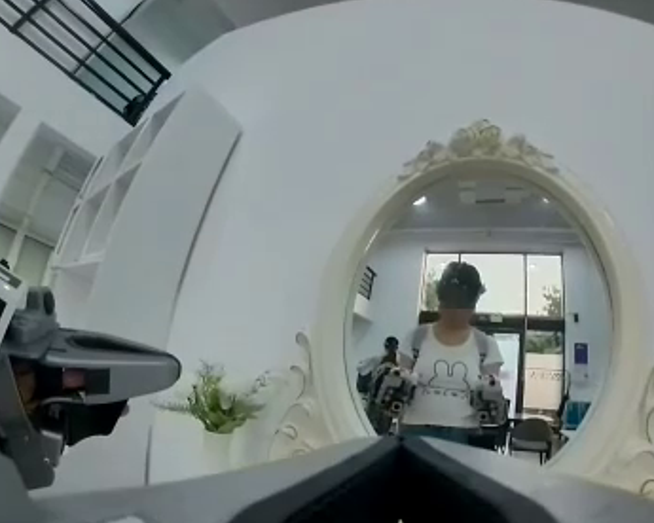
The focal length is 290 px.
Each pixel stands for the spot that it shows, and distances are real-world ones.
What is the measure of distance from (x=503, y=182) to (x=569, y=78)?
0.37 m

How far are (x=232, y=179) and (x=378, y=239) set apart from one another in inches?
25.35

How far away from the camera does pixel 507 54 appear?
1.961ft

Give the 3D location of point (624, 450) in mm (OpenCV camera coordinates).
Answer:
(377, 249, 194)

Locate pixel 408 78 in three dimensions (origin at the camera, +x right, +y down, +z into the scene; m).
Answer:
(0.206, -0.530, 0.732)

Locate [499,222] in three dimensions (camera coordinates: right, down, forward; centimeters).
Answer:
(31.4, -7.9, 46.5)

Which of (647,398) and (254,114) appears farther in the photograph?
(254,114)

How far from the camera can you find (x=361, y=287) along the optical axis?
551 millimetres

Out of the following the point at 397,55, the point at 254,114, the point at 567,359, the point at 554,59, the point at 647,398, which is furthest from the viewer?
the point at 254,114

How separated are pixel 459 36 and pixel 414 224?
0.71 metres

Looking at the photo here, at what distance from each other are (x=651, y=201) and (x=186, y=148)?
1.23m

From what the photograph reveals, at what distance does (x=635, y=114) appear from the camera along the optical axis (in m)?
0.35

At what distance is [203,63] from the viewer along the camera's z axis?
2.28 m

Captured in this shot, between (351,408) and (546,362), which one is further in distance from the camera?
(351,408)

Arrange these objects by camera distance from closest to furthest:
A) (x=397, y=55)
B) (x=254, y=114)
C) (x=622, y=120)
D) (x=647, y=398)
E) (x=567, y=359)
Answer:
(x=647, y=398)
(x=567, y=359)
(x=622, y=120)
(x=397, y=55)
(x=254, y=114)

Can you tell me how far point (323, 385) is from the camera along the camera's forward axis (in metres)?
0.47

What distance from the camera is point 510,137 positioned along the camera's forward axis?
0.45 metres

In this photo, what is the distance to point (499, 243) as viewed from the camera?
0.45m

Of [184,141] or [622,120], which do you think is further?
[184,141]

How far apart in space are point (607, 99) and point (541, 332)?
1.850 feet

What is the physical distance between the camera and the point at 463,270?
47.0 cm

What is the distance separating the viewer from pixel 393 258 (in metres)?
0.55

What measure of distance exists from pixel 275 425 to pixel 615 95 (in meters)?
1.02
